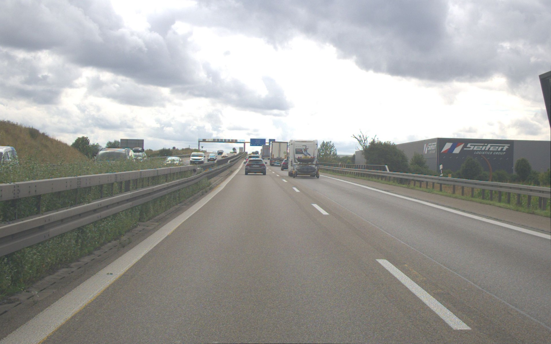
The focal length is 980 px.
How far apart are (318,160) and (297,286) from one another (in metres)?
59.5

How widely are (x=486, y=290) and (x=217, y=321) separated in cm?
381

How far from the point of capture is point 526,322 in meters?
9.26

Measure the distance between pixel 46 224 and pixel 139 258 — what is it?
315 centimetres

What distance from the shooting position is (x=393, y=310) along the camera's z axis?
9893 mm

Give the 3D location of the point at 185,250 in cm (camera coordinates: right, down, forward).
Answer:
(-144, 134, 1606)

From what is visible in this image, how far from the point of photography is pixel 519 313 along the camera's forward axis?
389 inches

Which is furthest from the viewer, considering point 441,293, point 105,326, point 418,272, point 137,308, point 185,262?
point 185,262

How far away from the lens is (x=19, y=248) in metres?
10.6

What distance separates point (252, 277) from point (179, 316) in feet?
10.6

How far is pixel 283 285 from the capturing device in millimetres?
11753

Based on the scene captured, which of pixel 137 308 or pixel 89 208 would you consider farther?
pixel 89 208

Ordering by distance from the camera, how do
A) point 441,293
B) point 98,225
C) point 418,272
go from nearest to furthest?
1. point 441,293
2. point 418,272
3. point 98,225

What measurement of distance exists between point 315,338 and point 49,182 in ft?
19.1

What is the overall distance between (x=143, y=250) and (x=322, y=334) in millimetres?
7932

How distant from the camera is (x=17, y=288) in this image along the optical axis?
10.7m

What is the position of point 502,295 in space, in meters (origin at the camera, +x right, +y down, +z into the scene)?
(2.53, 1.39, 10.85)

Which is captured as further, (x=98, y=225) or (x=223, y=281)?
(x=98, y=225)

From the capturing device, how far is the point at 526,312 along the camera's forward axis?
32.4 feet

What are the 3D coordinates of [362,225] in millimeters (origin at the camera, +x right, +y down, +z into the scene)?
(2048, 1295, 22670)

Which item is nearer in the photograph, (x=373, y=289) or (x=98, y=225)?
(x=373, y=289)

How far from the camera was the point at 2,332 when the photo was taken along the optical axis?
8508 millimetres

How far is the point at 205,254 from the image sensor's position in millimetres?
15429
